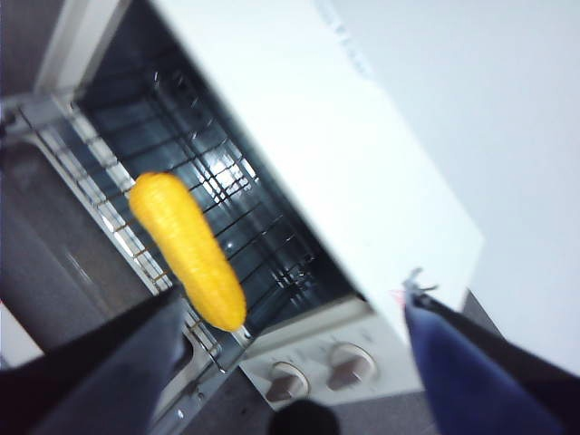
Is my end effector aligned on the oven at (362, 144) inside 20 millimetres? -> nope
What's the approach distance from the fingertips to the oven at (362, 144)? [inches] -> 8.5 inches
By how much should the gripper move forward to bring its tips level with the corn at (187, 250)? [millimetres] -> 154 millimetres
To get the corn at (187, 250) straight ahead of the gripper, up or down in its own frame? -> down
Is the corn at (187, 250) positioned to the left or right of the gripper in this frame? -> left
